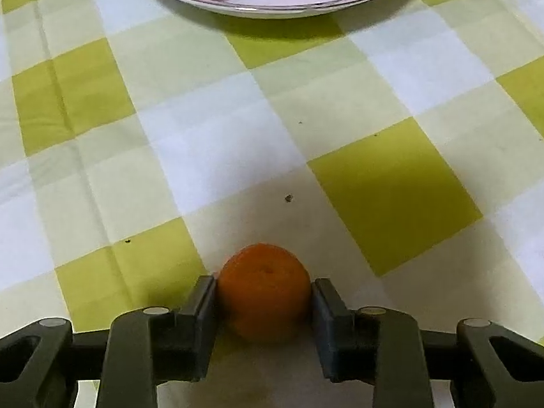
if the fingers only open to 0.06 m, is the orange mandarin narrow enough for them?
Yes

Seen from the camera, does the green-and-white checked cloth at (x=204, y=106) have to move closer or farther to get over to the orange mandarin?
Closer

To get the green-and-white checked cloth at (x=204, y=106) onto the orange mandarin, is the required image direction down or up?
Down

